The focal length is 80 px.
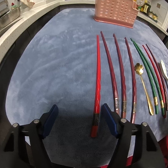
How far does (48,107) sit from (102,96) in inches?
3.77

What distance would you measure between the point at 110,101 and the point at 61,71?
0.355 ft

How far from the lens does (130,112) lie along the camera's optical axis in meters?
0.121

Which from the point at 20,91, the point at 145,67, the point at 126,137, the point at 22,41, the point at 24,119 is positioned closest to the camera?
the point at 126,137

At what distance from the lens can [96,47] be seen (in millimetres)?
178

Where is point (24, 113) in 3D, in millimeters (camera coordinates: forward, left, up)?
(115, 117, -60)

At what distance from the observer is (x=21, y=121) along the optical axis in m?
0.109

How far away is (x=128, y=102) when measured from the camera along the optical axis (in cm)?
12.9

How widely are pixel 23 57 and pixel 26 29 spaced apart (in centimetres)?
17.6

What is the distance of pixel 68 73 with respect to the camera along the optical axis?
0.486 feet

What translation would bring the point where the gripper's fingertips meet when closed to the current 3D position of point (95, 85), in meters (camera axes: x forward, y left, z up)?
(0.010, -0.027, 0.032)

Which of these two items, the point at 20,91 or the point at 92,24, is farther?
the point at 92,24

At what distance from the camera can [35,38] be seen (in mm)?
204

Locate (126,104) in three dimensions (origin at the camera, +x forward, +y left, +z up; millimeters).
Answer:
(125, -76, -37)

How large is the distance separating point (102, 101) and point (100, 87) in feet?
0.080

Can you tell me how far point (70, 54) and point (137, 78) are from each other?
16.0cm

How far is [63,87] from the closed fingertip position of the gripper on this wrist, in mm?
41

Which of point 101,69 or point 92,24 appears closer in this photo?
point 101,69

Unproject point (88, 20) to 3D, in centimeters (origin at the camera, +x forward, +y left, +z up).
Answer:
(25.1, -2.4, 26.5)

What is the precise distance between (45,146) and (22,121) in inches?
2.63

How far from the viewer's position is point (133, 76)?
146mm

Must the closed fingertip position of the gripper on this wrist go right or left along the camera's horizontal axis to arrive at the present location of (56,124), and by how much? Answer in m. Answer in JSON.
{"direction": "left", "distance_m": 0.037}

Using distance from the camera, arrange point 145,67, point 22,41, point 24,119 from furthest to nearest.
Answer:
point 22,41 > point 145,67 > point 24,119

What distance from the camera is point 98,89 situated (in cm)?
13.5

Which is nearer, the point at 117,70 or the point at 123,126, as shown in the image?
the point at 123,126

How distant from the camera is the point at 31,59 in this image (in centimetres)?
16.5

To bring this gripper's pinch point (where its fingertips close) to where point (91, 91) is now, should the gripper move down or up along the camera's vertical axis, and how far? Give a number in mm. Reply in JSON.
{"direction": "up", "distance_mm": 22}
